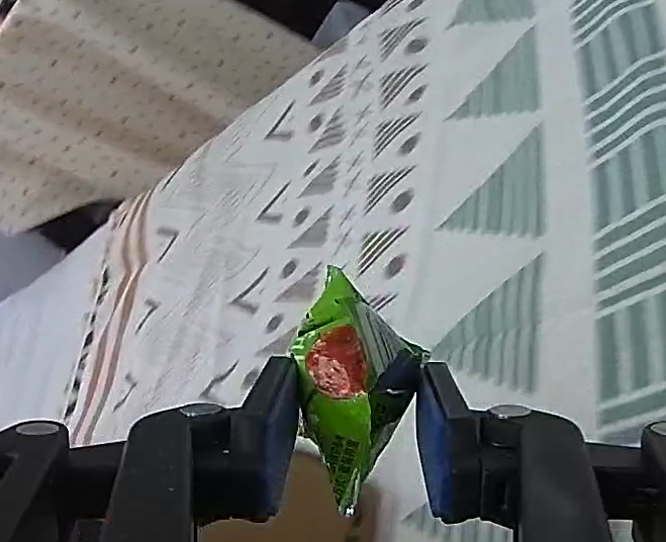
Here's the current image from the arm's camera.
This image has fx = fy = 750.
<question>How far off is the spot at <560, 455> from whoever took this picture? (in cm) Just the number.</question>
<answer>8.7</answer>
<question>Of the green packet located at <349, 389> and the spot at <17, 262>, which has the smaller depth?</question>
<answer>green packet located at <349, 389></answer>
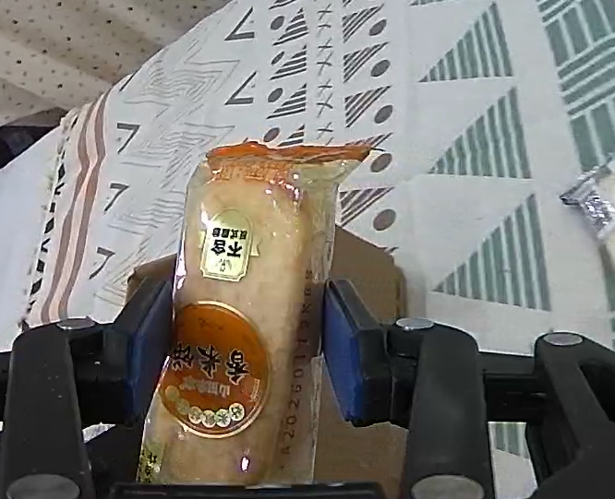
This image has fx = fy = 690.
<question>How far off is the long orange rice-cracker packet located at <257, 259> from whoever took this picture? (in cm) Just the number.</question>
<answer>13.1</answer>
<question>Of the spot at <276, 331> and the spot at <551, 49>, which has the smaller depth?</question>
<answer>spot at <276, 331></answer>
